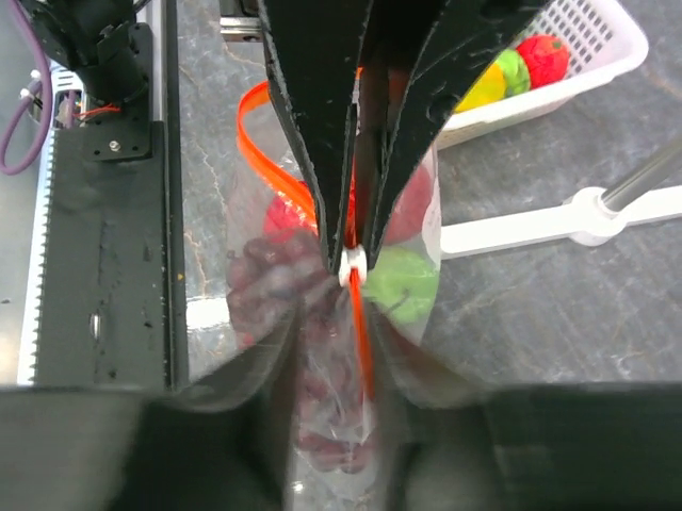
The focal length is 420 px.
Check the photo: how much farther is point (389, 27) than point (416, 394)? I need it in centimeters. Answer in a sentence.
My estimate is 2.9 centimeters.

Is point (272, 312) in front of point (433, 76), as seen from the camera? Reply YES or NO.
NO

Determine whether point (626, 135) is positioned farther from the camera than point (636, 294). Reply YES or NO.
YES

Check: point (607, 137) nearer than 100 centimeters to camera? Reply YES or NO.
YES

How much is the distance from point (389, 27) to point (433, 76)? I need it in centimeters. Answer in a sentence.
The distance is about 1.6 centimeters.

